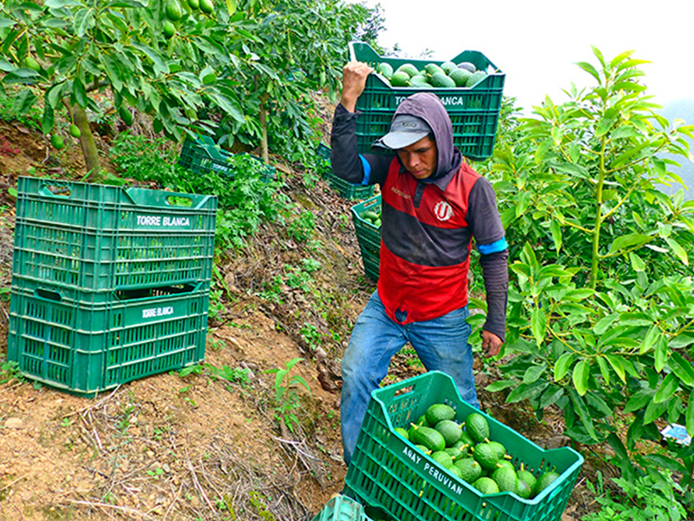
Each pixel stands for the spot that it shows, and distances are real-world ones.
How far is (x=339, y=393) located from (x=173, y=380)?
141 centimetres

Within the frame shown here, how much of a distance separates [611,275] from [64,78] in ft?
11.3

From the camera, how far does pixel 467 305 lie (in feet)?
9.73

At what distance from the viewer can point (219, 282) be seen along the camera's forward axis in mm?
3951

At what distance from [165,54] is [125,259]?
136 centimetres

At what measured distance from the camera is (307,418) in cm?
326

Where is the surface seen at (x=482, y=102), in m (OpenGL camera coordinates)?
(0.77, 0.90, -2.92)

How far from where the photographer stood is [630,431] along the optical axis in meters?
2.62

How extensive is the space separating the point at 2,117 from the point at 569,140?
4436 mm

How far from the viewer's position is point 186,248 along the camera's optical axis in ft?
8.96

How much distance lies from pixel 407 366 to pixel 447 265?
6.47 ft

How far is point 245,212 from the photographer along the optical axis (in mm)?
4582

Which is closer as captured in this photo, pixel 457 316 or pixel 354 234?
pixel 457 316

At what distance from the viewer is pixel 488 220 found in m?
2.66

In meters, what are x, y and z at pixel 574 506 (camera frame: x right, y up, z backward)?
(1.36, -1.47, -3.06)

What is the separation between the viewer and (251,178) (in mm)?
4730

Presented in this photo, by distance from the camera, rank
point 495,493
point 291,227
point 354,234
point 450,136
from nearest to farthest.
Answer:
point 495,493 < point 450,136 < point 291,227 < point 354,234

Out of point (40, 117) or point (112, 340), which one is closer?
point (112, 340)

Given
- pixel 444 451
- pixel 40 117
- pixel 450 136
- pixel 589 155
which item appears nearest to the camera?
pixel 444 451

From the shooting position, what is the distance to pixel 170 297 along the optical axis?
2629mm

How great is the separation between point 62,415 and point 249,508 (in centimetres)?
94

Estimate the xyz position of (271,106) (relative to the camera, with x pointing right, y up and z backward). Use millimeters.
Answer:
(-972, 1973, -6562)

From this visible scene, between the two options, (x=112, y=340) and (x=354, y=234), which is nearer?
(x=112, y=340)
